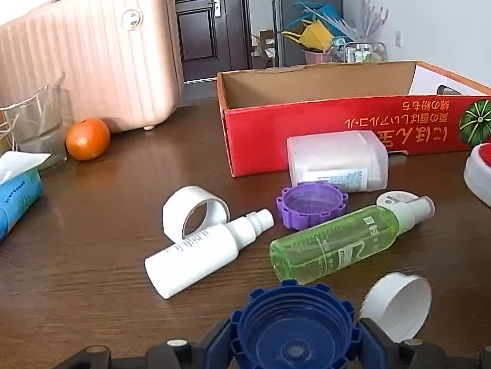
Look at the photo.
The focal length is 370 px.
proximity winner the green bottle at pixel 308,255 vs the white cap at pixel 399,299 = the white cap
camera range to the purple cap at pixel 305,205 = 28.4 cm
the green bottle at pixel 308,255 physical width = 3.0 cm
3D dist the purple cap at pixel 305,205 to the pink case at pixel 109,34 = 39.0 cm
